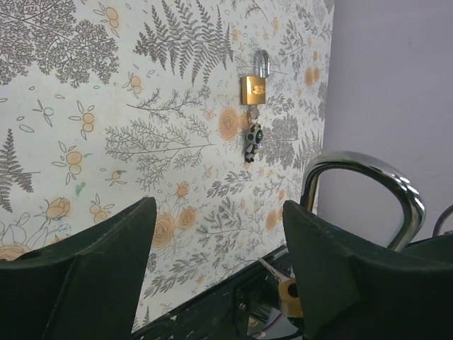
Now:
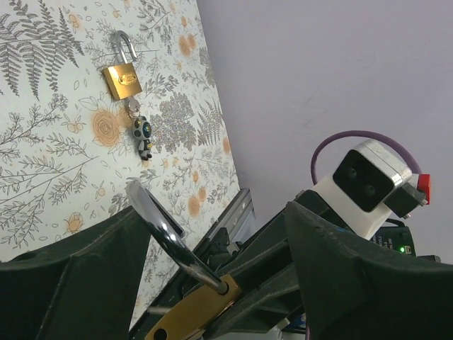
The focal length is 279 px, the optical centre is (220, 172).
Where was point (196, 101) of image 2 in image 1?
[303, 128]
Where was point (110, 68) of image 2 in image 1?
[247, 77]
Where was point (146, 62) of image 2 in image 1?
[274, 81]
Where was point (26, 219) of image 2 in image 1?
[155, 171]
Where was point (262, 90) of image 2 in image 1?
[370, 136]
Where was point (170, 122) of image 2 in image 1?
[276, 138]
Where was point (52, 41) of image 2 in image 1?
[216, 46]
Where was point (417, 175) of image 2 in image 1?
out of view
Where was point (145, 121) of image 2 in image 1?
[260, 129]
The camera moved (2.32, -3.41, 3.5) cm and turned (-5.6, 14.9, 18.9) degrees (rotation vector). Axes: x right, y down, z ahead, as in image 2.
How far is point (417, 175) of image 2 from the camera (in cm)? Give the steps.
Same point in image 1: out of view, so can't triangulate
Estimated depth ≈ 19.9 cm
